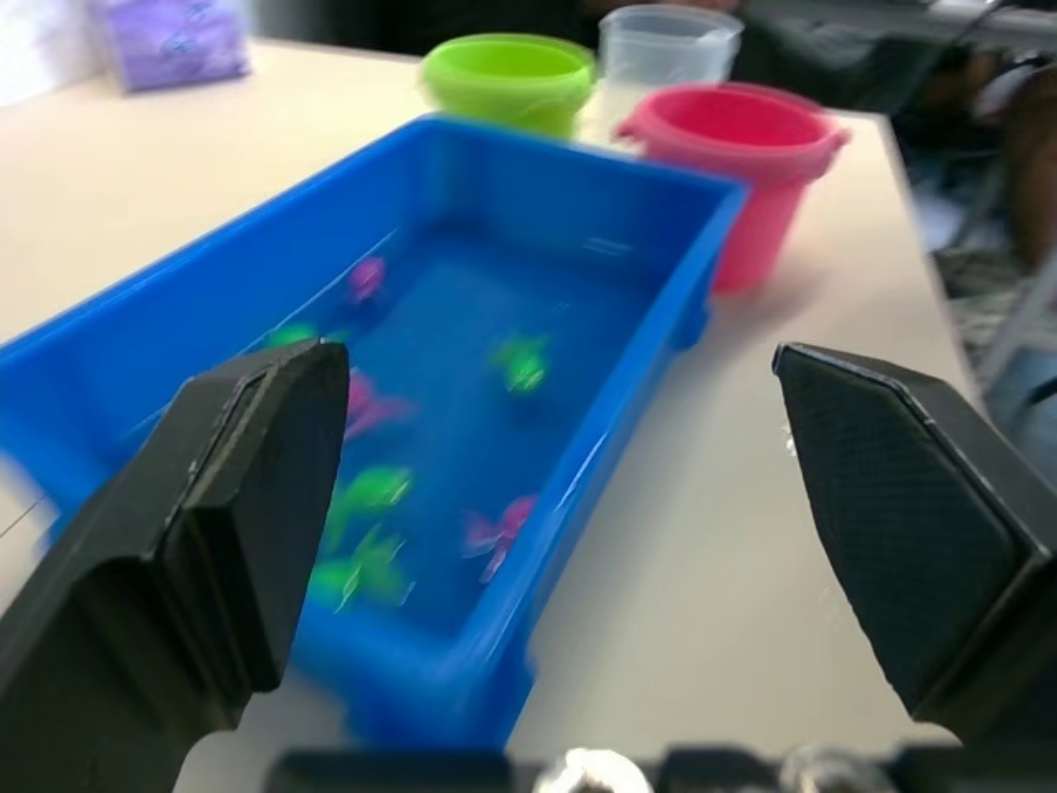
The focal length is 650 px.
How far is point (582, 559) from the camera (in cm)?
22.9
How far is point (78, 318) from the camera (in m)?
0.22
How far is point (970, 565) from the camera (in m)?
0.06
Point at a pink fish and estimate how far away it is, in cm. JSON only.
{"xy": [486, 537], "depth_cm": 22.7}
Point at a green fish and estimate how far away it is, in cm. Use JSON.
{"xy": [522, 362], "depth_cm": 30.3}
